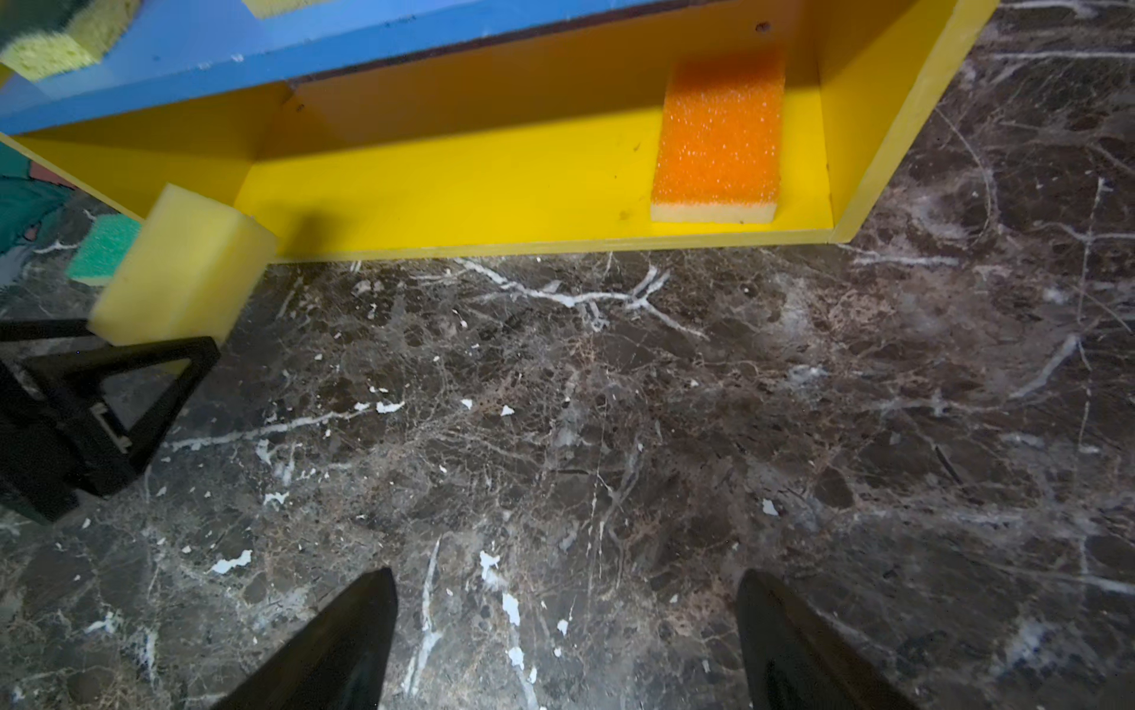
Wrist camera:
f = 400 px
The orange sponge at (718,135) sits 9.3 in from the camera.
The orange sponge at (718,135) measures 2.7 in across.
